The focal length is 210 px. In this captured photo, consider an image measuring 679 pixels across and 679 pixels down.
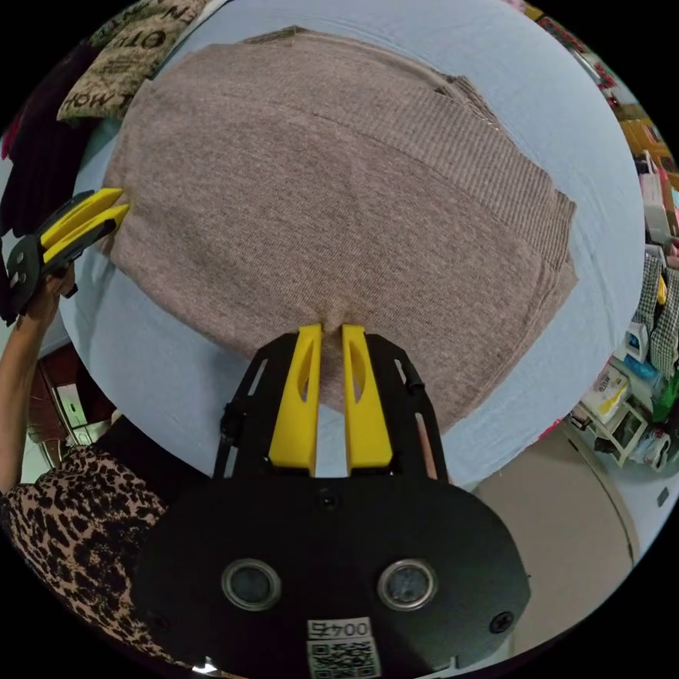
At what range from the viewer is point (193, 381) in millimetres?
200

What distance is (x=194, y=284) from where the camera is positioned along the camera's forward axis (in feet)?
0.528

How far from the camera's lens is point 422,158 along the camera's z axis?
4.35 inches

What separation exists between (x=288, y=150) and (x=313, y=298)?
11.6 cm

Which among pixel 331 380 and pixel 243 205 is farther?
pixel 331 380

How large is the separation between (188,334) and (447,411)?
0.265 meters

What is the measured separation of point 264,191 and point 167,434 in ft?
1.182

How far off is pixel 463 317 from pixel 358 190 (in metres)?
0.124

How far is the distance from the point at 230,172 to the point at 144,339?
0.207 metres

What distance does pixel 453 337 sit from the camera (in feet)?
0.531

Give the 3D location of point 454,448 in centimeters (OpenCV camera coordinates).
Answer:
(13.4, 12.7, 21.1)

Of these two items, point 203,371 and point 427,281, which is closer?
point 427,281

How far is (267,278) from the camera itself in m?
0.155

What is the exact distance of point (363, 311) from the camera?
16.0 cm

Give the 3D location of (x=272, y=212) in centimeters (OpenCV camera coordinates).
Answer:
(-4.9, -9.4, 13.7)

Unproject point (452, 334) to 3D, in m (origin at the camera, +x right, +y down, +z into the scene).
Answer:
(0.092, -0.004, 0.161)

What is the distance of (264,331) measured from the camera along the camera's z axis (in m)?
0.172

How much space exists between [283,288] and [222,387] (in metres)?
0.126

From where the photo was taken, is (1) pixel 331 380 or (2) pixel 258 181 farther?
(1) pixel 331 380

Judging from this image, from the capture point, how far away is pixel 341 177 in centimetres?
12.2

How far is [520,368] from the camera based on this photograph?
0.561 ft
